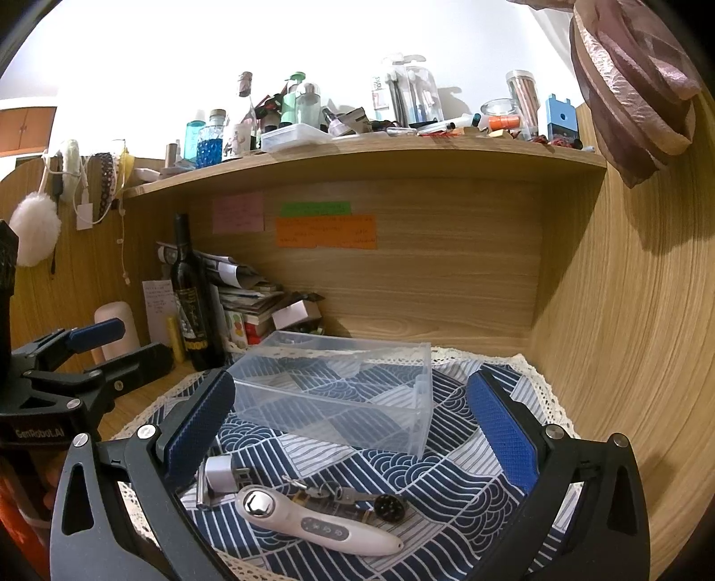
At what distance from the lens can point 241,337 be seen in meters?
0.495

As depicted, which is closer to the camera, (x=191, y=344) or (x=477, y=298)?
(x=191, y=344)

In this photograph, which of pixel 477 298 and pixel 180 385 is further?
pixel 477 298

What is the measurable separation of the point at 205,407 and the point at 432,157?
316mm

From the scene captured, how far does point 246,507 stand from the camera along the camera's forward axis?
0.577 ft

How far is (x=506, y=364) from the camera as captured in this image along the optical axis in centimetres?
42.5

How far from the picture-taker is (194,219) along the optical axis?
579mm

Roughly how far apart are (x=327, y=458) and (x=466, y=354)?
0.992 feet

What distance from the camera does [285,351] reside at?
1.558ft

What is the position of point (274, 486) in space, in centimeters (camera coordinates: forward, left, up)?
(22.9, 8.0, -19.6)

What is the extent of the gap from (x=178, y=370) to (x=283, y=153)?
438 mm

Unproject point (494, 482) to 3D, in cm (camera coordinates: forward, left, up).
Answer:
(21.3, -15.1, -19.5)

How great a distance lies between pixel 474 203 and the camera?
0.426m

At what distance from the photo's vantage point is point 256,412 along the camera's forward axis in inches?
12.30

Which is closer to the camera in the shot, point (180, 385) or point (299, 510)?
point (299, 510)

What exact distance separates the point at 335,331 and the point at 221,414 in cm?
47.5

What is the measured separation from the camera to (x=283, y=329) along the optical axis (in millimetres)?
507

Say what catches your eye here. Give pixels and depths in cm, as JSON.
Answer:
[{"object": "adapter", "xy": [221, 476], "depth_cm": 20.7}, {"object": "massager", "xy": [313, 523], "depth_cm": 17.4}, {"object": "watch", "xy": [389, 507], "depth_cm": 19.8}]
